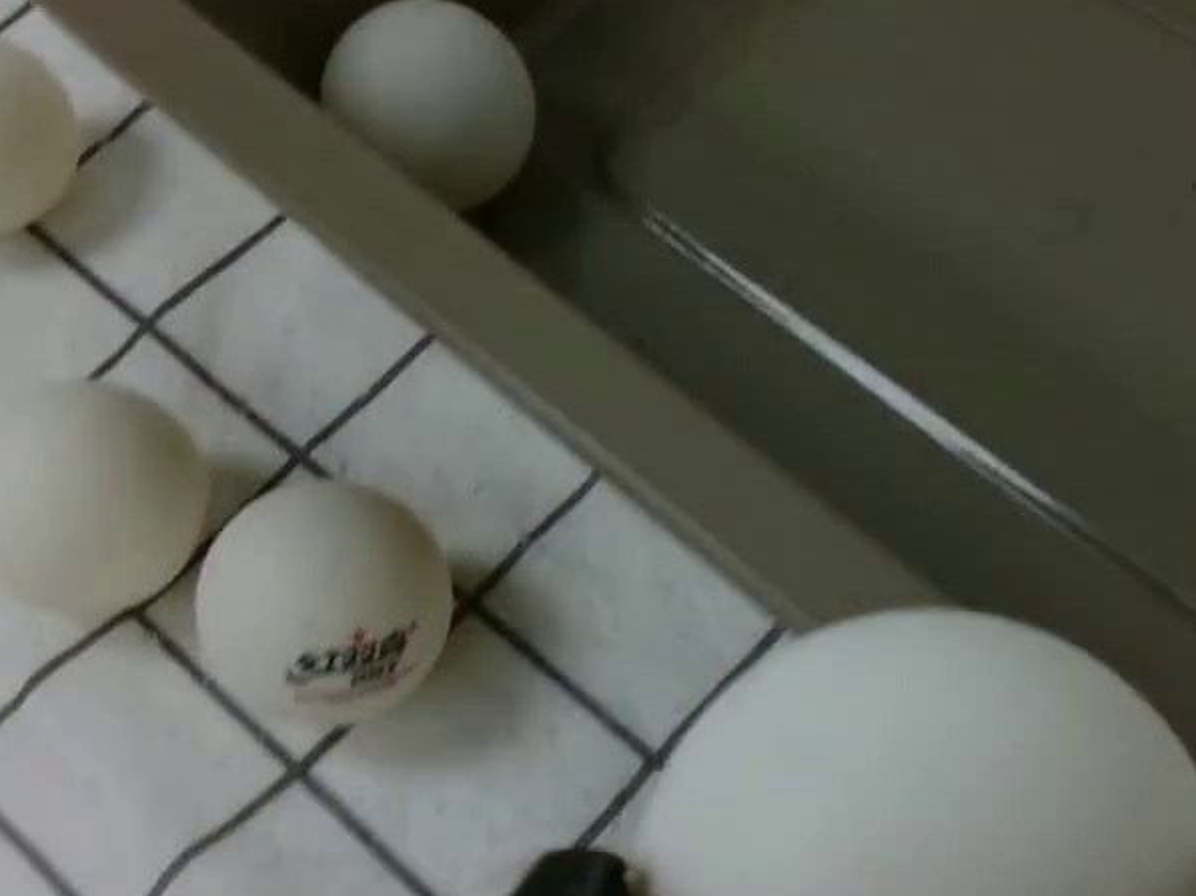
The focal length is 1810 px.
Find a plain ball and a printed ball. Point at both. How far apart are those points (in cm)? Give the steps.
Plain ball: pixel (425, 75), depth ~ 33.9 cm
Printed ball: pixel (319, 606), depth ~ 28.9 cm
Difference in the image plane ~ 9.7 cm
Depth difference = 33.9 - 28.9 = 5.0 cm
Distance = sqrt(difference in the image plane**2 + depth difference**2) = sqrt(9.7**2 + 5.0**2) = 10.9 cm
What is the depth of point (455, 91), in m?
0.341
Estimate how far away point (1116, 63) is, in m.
0.377
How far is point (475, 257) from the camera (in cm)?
24.8
